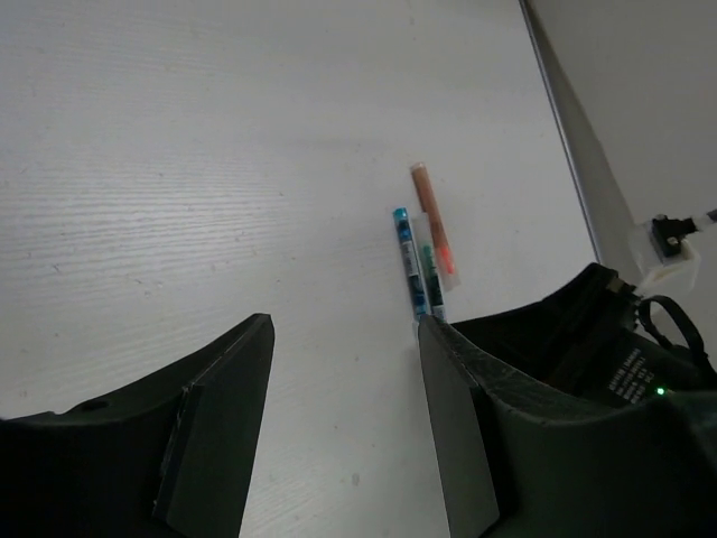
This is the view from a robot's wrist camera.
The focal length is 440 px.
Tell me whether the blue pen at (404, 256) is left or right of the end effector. right
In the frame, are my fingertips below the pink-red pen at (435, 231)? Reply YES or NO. YES
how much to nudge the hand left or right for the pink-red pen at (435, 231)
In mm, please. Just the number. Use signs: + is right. 74
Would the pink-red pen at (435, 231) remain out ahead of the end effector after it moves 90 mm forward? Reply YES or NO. YES
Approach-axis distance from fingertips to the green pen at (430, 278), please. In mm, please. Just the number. 159
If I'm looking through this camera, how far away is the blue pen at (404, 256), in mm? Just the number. 376
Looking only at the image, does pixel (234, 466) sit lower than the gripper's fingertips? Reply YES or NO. YES
